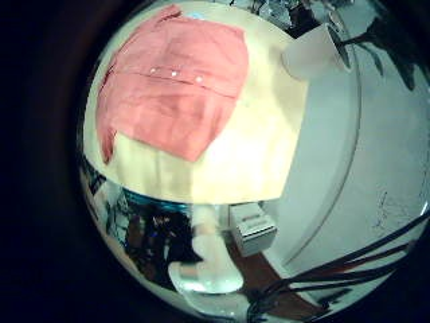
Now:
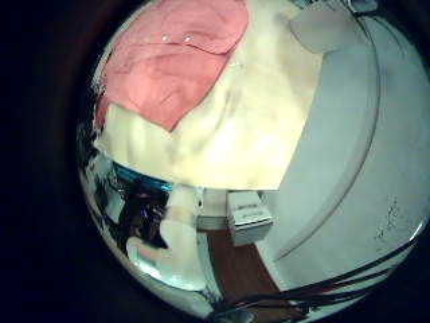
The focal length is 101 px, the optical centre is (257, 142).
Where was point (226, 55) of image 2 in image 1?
[236, 97]
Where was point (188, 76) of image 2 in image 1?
[205, 116]
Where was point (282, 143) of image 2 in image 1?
[281, 160]
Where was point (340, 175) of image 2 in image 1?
[332, 178]
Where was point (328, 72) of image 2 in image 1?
[313, 86]
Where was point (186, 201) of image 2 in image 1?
[208, 218]
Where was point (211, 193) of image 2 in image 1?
[213, 208]
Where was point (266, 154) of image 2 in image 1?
[269, 170]
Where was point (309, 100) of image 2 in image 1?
[299, 123]
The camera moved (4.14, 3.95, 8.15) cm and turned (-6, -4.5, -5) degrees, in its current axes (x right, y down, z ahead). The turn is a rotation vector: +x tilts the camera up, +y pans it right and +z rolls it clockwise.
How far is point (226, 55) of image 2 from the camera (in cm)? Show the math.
In image 1: (236, 97)
Lens distortion: too large to triangulate
Estimated depth ≈ 18.7 cm
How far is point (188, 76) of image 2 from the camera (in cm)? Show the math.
In image 1: (205, 116)
Lens distortion: too large to triangulate
Estimated depth ≈ 17.3 cm
